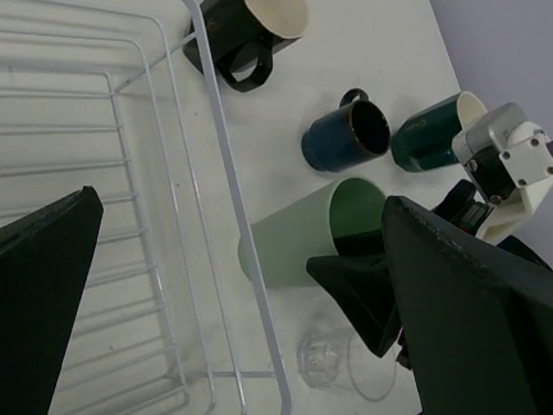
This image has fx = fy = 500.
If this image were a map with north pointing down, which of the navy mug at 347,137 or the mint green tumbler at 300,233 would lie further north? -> the mint green tumbler
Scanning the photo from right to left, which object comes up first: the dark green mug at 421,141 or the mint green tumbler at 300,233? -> the dark green mug
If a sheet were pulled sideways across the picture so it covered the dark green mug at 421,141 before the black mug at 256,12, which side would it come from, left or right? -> right
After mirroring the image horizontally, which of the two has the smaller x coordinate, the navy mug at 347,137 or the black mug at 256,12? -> the navy mug
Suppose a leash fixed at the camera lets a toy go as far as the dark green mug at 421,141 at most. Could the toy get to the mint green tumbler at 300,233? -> yes
